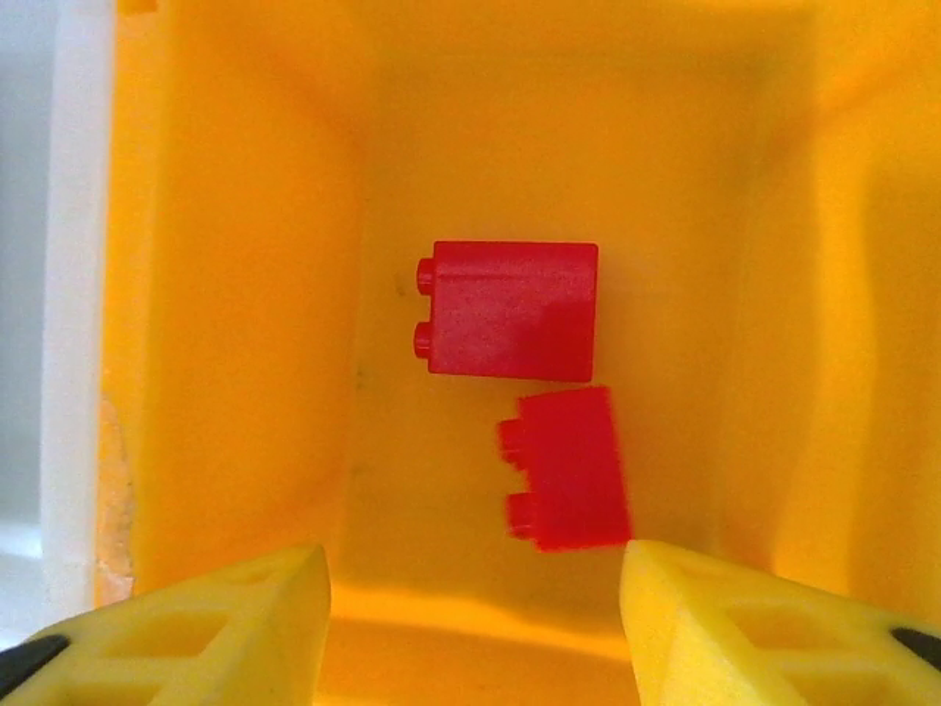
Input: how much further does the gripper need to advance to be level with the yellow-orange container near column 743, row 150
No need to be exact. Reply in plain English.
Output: That'd be 8 centimeters.
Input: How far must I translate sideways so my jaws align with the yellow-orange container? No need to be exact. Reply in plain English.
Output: Looks like 6 centimeters right.
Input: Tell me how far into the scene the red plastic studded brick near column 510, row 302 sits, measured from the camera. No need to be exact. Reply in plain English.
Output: About 13 centimeters.
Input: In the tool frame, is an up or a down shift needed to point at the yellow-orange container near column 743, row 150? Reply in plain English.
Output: It's up in the gripper's frame.
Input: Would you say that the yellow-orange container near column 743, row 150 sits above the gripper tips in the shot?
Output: Yes.
